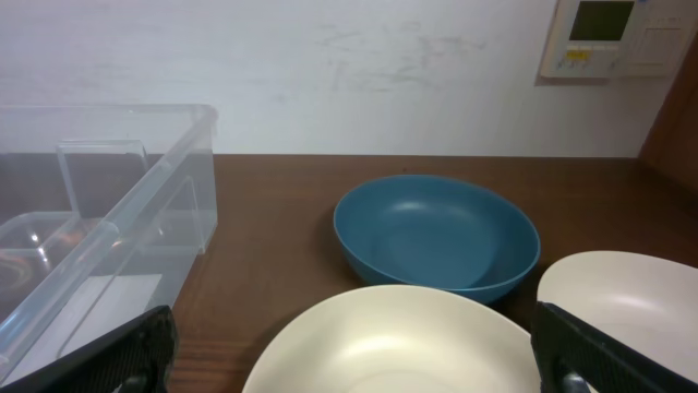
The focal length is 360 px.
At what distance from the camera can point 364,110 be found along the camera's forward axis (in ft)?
1.933

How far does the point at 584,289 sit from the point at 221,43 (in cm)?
55.8

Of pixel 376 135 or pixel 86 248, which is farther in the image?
pixel 376 135

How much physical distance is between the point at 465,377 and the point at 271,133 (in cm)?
47.6

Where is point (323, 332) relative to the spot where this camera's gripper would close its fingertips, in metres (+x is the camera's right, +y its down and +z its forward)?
(-0.016, 0.064, 0.160)

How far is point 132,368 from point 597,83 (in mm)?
701

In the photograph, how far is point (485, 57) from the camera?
21.49 inches

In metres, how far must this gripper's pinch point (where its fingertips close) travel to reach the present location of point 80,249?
0.156

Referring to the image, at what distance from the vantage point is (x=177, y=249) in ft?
1.092

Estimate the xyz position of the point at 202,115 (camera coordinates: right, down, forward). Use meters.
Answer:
(-0.150, -0.084, 0.368)

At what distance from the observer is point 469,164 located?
0.599 meters

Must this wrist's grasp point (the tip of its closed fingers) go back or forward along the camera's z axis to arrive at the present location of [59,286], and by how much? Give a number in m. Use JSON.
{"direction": "forward", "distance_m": 0.059}

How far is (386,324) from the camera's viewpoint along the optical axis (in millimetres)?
274

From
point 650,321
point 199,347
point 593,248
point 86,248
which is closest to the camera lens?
point 86,248

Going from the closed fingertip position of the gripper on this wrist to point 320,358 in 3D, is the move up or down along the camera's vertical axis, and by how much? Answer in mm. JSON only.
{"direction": "down", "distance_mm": 81}

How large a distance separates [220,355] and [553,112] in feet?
1.991

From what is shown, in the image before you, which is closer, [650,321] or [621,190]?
[650,321]

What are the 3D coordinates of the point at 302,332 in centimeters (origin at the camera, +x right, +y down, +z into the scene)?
(-3.0, 9.4, 24.3)

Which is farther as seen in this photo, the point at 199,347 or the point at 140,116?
the point at 140,116

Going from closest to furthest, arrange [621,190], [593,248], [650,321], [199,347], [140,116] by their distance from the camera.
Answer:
1. [199,347]
2. [650,321]
3. [140,116]
4. [593,248]
5. [621,190]

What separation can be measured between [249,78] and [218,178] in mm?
167

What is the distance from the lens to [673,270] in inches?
12.12

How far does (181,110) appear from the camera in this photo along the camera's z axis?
1.224 feet

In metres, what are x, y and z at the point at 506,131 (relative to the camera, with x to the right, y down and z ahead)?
(0.277, -0.110, 0.607)

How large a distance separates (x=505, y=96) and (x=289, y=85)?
1.156 feet

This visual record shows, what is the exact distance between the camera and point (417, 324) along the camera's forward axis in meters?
0.274

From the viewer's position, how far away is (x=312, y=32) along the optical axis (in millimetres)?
528
